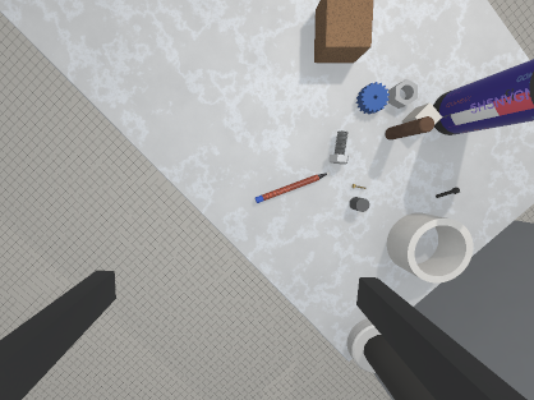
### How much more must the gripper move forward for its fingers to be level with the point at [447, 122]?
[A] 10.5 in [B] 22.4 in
A

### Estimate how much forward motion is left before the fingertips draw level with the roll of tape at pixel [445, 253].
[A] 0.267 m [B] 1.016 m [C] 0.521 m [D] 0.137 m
A

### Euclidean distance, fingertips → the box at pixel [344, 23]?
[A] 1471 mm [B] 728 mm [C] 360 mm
C

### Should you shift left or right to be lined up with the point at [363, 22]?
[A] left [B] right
B

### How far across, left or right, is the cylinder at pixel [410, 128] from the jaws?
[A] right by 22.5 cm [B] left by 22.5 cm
A

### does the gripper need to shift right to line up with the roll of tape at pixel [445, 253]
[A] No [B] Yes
B

